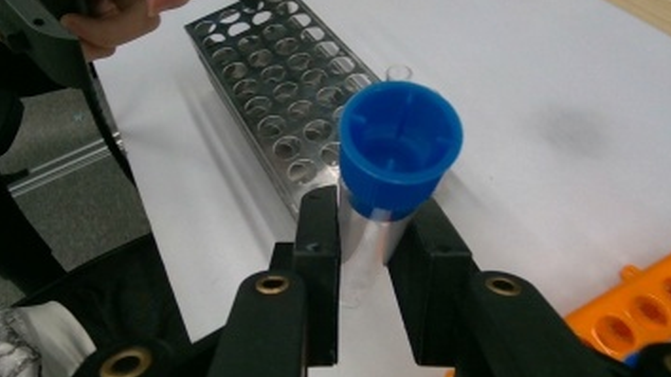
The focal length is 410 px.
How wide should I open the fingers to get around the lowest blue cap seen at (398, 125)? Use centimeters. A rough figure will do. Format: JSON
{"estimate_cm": 2}
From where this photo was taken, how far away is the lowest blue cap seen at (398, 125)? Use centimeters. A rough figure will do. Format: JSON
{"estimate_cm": 7}
